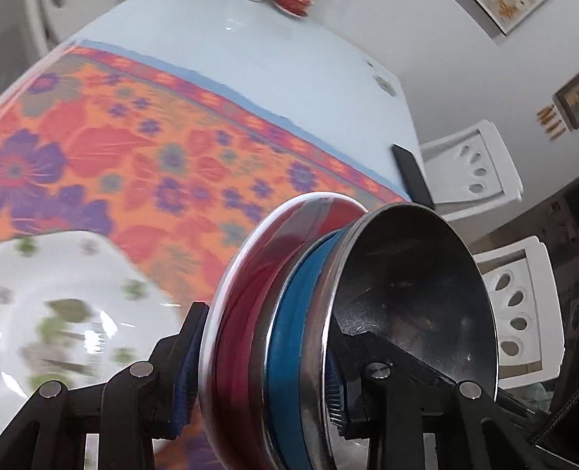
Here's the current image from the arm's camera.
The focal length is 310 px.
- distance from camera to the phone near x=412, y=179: 620 millimeters
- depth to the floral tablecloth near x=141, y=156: 320 millimeters
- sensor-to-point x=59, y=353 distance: 186 millimeters
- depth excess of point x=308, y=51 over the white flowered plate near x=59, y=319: 492 millimeters
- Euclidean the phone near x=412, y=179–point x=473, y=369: 550 millimeters
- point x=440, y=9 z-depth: 721 millimeters
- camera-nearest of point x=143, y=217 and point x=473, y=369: Point x=473, y=369
